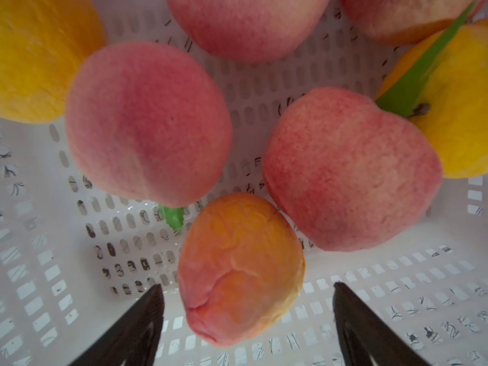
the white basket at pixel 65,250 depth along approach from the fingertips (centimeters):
3.6
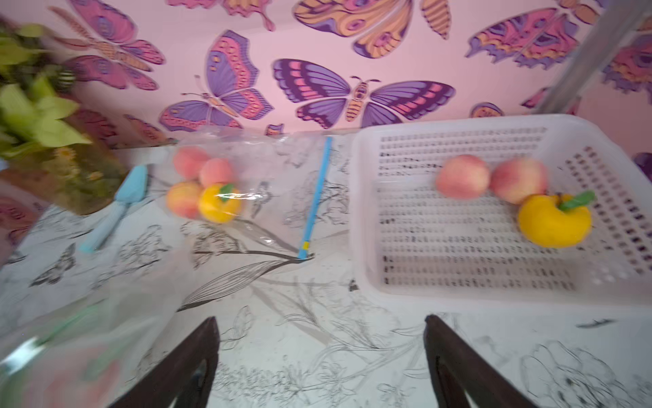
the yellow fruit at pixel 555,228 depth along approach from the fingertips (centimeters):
19.5
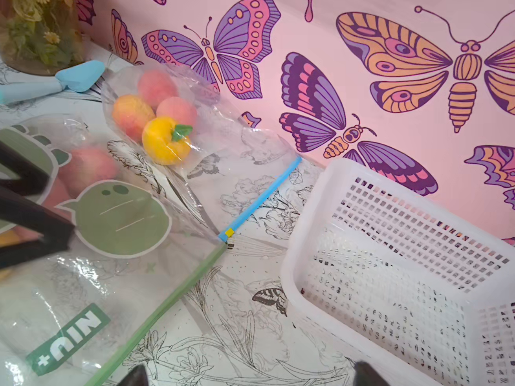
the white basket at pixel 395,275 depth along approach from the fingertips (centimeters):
30.2
